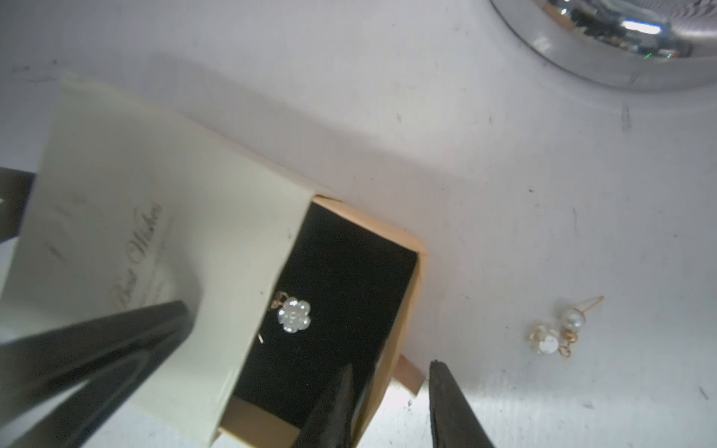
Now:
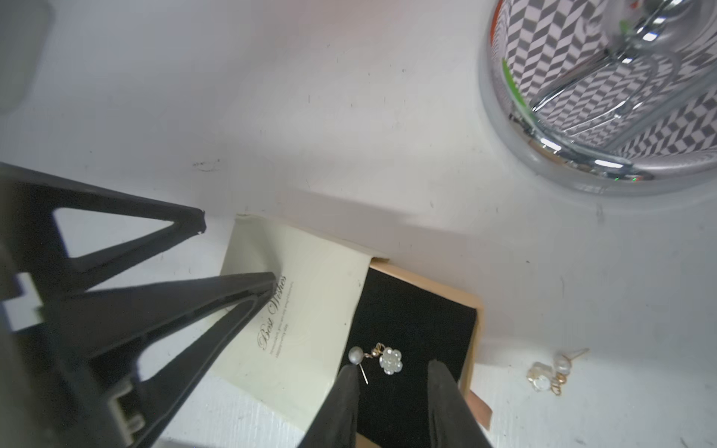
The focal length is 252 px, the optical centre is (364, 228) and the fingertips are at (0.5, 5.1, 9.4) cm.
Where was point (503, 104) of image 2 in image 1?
out of view
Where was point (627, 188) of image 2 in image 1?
[663, 75]
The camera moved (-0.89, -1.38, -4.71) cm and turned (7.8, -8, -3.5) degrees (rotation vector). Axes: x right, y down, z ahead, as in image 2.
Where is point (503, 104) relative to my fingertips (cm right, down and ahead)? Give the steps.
Same point in image 1: out of view, so can't triangulate
Estimated depth: about 13.7 cm
Right of the camera: about 7.6 cm
Down from the camera: about -6.3 cm
Offset = (right, down, depth) - fingertips = (7.6, -6.3, 13.7) - (0.5, 5.1, 9.4) = (7.1, -11.4, 4.3) cm
Between the fingers? no
